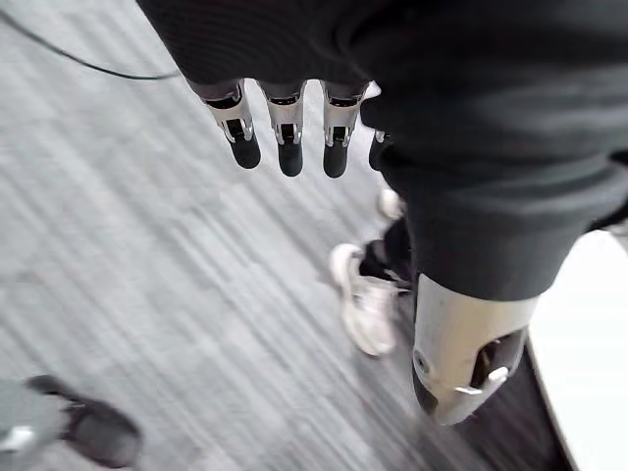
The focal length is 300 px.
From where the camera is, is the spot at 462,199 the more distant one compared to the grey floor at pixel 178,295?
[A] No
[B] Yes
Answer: A
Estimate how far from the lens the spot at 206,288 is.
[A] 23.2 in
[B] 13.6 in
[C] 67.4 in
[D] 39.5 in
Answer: A
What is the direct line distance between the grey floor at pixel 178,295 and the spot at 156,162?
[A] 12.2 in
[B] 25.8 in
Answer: A
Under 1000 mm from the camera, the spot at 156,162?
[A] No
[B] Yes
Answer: B
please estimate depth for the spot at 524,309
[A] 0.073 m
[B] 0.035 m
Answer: A
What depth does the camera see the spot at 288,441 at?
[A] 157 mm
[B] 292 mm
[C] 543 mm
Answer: C
